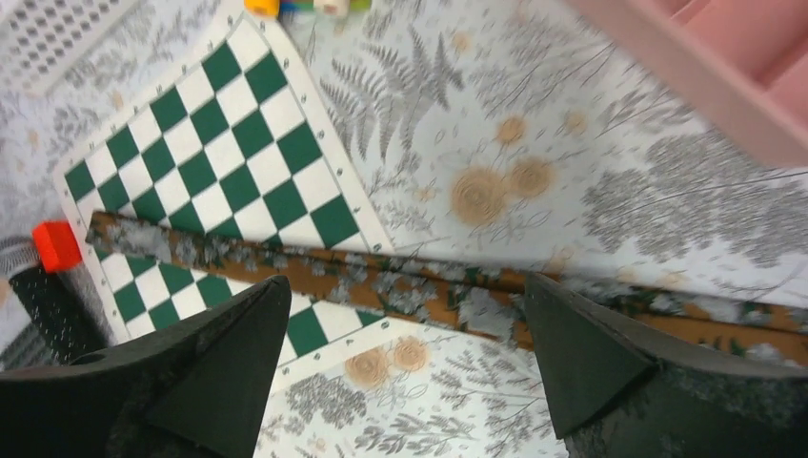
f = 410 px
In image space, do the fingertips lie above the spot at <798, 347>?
Yes.

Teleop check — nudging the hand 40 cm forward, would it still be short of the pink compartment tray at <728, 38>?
no

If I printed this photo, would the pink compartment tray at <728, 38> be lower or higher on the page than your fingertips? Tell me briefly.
In the photo, the pink compartment tray at <728, 38> appears higher than the fingertips.

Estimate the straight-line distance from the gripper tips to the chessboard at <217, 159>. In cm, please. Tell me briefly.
It's 32 cm.

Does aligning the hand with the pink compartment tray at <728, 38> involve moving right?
yes

